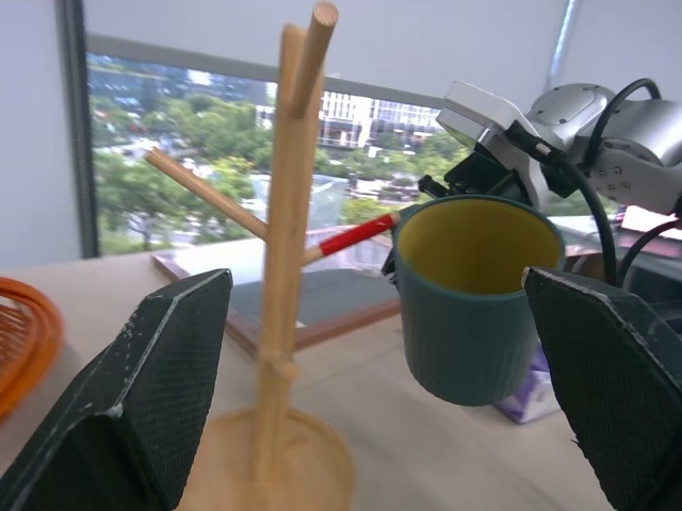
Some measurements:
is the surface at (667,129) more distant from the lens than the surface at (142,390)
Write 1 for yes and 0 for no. 1
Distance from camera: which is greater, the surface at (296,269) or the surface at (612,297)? surface at (296,269)
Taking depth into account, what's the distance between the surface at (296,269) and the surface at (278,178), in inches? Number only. 2.0
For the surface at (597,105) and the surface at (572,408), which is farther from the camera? surface at (597,105)
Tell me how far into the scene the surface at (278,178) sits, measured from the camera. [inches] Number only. 7.9
